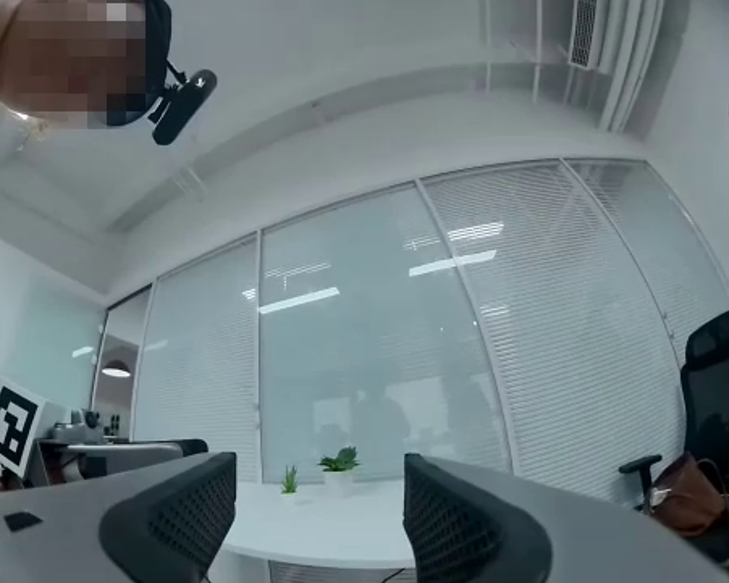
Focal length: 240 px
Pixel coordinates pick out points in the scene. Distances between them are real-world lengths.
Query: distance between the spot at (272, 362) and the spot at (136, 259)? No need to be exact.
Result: 213 centimetres
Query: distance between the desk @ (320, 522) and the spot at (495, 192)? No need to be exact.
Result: 174 centimetres
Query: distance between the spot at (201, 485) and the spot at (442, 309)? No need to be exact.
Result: 114 centimetres
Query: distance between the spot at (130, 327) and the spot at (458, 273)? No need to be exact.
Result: 251 centimetres
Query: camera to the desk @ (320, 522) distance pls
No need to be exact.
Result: 42 centimetres
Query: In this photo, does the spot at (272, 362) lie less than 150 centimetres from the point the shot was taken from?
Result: Yes
